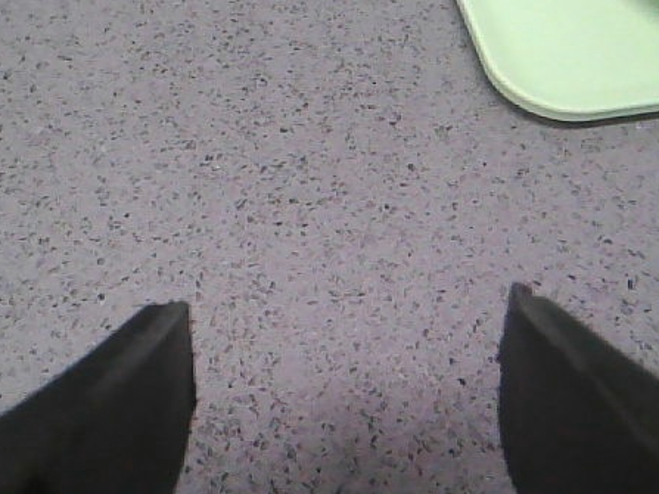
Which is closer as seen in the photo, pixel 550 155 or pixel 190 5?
pixel 550 155

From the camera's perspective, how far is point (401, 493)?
0.222m

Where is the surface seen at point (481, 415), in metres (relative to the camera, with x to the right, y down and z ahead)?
(0.048, 0.053, 0.234)

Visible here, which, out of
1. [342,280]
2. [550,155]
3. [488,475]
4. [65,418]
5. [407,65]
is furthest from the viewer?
[407,65]

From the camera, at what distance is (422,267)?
0.849 ft

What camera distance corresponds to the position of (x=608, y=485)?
0.084m

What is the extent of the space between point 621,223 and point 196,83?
0.177 m

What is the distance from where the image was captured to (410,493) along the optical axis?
222mm

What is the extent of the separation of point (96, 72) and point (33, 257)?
0.087 metres

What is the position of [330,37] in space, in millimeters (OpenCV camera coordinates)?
(1, -92, 312)

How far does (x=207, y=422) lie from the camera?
231 millimetres

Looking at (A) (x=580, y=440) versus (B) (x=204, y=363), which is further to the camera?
(B) (x=204, y=363)

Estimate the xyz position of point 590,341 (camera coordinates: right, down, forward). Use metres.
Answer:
(0.035, 0.013, 0.098)

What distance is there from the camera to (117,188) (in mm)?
272

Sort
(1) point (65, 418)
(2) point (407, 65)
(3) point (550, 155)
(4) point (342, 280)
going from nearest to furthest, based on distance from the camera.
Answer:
(1) point (65, 418), (4) point (342, 280), (3) point (550, 155), (2) point (407, 65)

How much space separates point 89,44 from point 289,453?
191 mm

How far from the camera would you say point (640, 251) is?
26.4 cm

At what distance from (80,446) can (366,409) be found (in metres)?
0.162

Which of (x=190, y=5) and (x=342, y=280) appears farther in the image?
(x=190, y=5)

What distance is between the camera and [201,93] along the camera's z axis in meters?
0.295

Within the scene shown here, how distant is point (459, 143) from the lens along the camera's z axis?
28.6 cm

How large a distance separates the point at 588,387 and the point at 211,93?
23.5 cm

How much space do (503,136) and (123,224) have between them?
0.496 ft
